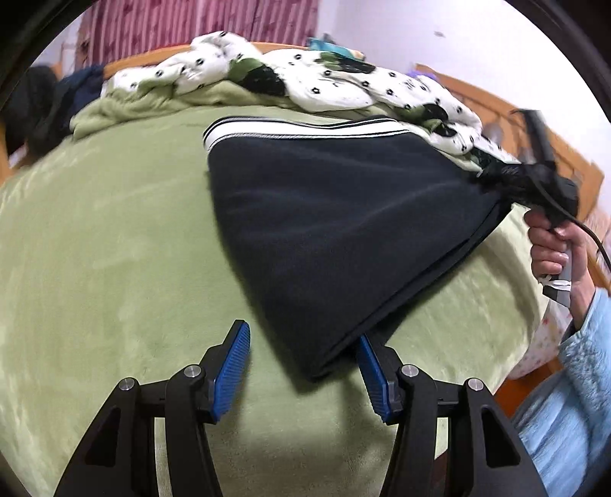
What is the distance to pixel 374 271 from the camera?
0.136m

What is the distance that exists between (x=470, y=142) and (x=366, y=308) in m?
0.888

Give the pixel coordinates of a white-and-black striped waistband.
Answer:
(305, 130)

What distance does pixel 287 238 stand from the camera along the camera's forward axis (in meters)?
0.153

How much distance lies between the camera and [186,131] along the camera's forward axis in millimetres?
395

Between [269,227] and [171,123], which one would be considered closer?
[269,227]

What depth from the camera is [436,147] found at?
2.039 ft

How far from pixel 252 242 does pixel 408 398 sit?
0.131m

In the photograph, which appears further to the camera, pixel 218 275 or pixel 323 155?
pixel 323 155

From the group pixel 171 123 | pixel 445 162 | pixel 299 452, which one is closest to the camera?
pixel 299 452

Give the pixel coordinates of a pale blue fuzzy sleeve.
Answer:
[580, 375]

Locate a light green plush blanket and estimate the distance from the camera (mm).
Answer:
(114, 248), 167 mm

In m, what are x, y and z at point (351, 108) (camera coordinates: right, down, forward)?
(0.159, -0.503, 0.619)

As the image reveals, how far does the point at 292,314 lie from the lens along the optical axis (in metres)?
0.125

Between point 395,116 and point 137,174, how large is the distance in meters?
0.797

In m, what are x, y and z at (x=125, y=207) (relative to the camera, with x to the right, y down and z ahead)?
(-0.203, -0.067, 0.209)

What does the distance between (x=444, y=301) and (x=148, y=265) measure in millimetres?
260

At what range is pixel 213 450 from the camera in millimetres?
91

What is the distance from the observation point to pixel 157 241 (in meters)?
0.182

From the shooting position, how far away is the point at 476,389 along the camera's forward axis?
0.058m
